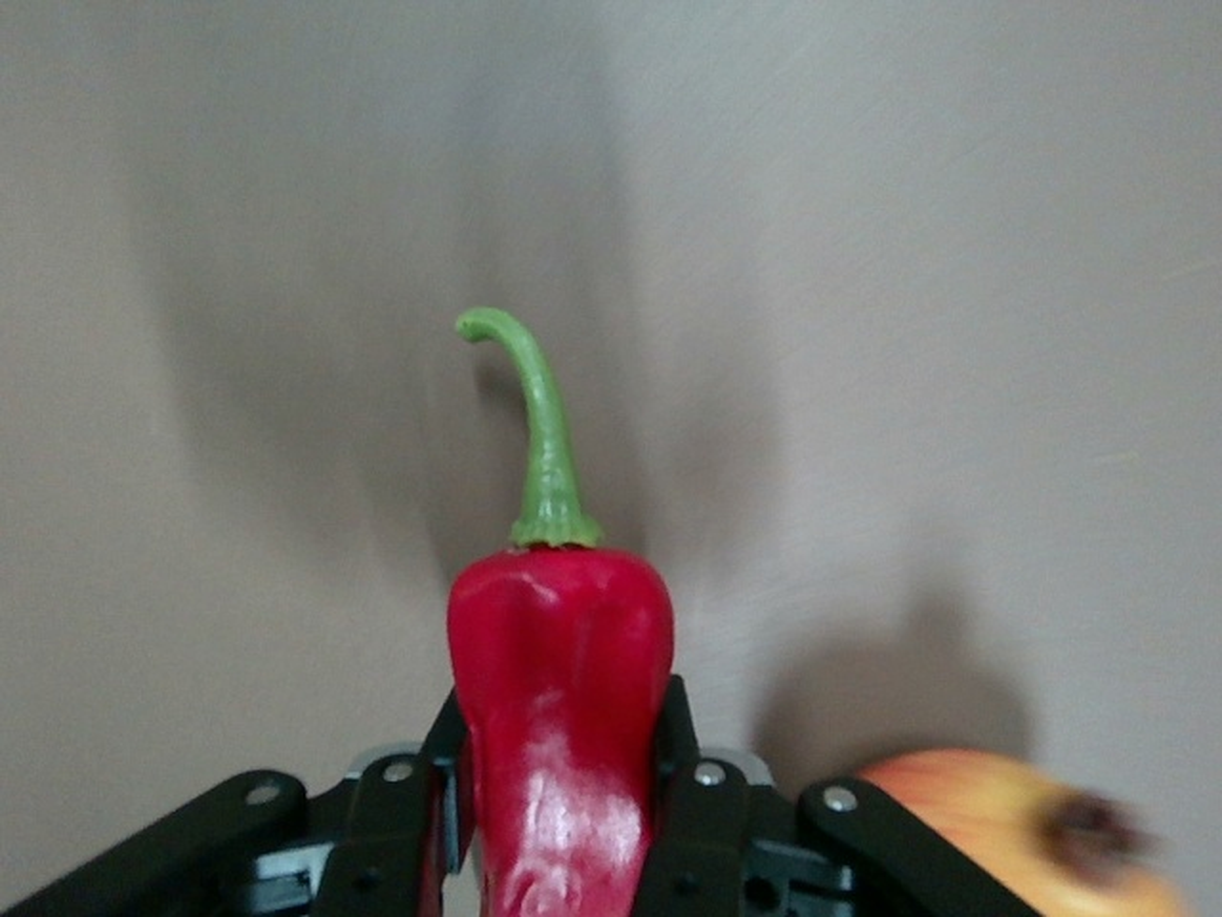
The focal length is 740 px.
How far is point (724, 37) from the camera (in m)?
0.154
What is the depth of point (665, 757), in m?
0.127
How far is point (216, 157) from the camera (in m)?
0.163
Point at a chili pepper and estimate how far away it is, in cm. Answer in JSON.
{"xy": [562, 621], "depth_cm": 12.6}
